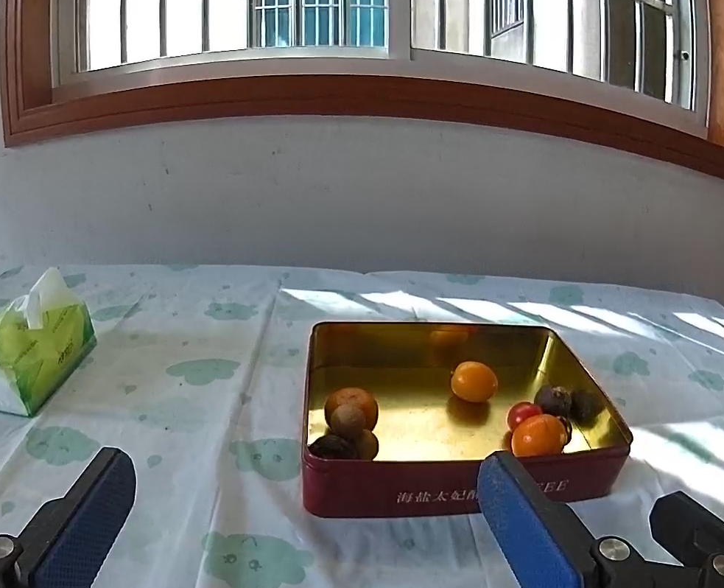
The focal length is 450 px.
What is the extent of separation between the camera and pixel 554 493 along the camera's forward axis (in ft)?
0.889

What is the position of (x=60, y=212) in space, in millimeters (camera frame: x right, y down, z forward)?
(-579, -171, 731)

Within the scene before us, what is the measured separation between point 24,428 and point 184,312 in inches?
9.63

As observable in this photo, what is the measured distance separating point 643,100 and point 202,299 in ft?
2.951

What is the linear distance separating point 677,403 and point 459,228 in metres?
0.463

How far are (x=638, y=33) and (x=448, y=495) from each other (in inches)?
43.97

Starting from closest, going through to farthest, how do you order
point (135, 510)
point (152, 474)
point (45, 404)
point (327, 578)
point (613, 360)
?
point (327, 578) → point (135, 510) → point (152, 474) → point (45, 404) → point (613, 360)

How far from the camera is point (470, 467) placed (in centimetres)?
25.2

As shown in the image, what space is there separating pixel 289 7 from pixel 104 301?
693 mm

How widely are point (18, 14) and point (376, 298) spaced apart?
2.816 ft

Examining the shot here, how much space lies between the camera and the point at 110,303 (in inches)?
20.30

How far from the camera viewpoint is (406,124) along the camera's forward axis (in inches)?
27.22

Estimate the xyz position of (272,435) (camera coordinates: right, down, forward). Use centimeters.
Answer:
(-6.8, 10.9, 33.1)

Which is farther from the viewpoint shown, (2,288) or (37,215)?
(37,215)

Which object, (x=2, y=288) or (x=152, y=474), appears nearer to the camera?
(x=152, y=474)

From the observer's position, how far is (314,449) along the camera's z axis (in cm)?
28.3

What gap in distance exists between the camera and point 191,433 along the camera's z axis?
12.61 inches

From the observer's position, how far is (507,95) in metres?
0.659

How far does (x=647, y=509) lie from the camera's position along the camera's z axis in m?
0.265

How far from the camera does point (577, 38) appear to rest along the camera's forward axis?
2.702ft

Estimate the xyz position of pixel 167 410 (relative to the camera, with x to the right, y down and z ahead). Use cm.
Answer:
(-16.1, 9.7, 34.4)

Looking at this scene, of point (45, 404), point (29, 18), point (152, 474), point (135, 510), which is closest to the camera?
point (135, 510)

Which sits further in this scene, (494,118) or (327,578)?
(494,118)
